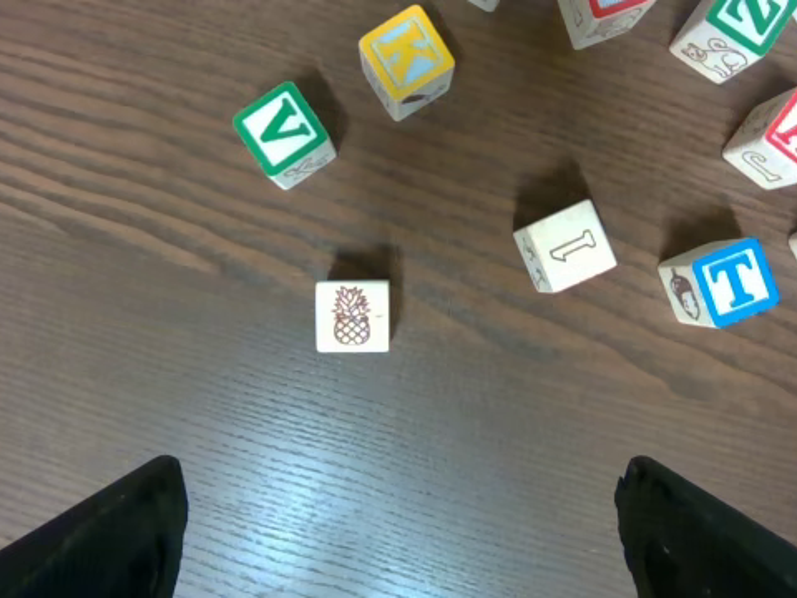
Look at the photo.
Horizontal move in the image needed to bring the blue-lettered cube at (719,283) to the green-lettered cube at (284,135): left.
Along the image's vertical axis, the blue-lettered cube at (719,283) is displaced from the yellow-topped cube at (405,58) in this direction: down.
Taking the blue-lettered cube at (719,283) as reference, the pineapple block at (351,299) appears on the left side in the photo.
